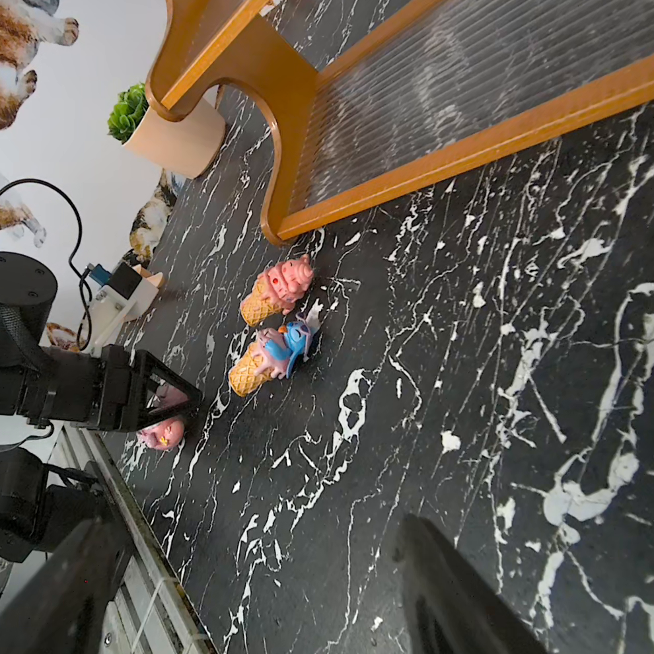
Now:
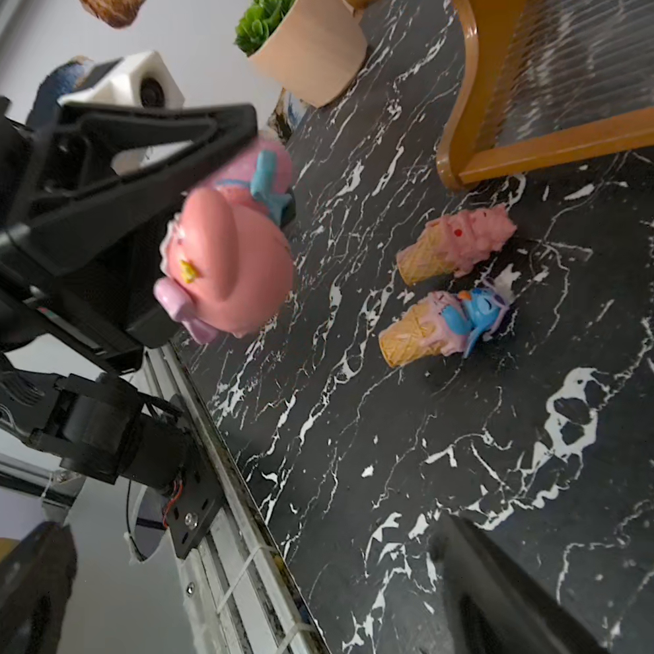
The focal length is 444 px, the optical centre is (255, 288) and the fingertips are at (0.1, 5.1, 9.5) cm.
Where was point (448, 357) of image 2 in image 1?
[281, 380]
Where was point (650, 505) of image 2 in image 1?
[392, 459]
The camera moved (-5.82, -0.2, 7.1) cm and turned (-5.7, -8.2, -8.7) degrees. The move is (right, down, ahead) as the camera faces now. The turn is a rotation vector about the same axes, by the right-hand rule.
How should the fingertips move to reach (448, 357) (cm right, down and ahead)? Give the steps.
Same point in image 1: (281, 380)
Lens distortion: small
Without the rotation = (281, 380) rotated by (5.7, 8.2, 8.7) degrees = (334, 344)
Parallax in x = 334 - 448 = -114 px
Pixels from centre = 334 - 255 = 79 px
Depth = (focal length * move right - pixels from centre * move ahead) / parallax = (444 * (-5.82) - 79 * 7.1) / (-114) = (-2584.08 - 560.9) / (-114) = -3144.98 / (-114) = 27.6 cm
Right of the camera ≈ 12.0 cm
Down from the camera ≈ 4.0 cm
Offset = (right, down, depth) - fingertips = (12.0, 4.0, 27.6) - (0.1, 5.1, 9.5) = (11.9, -1.1, 18.1) cm
Would the fingertips close on that exact spot? no
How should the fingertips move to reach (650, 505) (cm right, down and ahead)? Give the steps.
Same point in image 1: (392, 459)
Lens distortion: small
Without the rotation = (392, 459) rotated by (5.7, 8.2, 8.7) degrees = (433, 441)
Parallax in x = 433 - 650 = -217 px
Pixels from centre = 433 - 255 = 178 px
Depth = (focal length * move right - pixels from centre * move ahead) / parallax = (444 * (-5.82) - 178 * 7.1) / (-217) = (-2584.08 - 1263.8) / (-217) = -3847.88 / (-217) = 17.7 cm
Right of the camera ≈ 15.8 cm
Down from the camera ≈ 8.1 cm
Offset = (right, down, depth) - fingertips = (15.8, 8.1, 17.7) - (0.1, 5.1, 9.5) = (15.7, 3.0, 8.2) cm
Would the fingertips close on that exact spot? no
